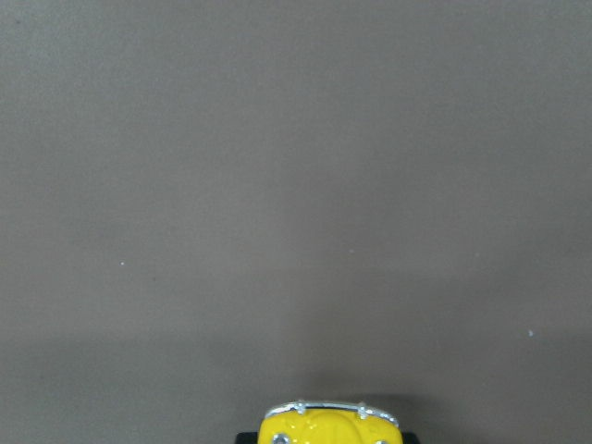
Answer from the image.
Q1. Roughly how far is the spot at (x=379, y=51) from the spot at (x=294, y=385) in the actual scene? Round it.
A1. 0.13 meters

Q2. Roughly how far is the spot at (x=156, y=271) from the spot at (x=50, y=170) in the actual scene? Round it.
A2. 0.06 meters

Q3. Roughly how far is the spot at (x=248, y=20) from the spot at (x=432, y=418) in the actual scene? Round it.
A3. 0.17 meters

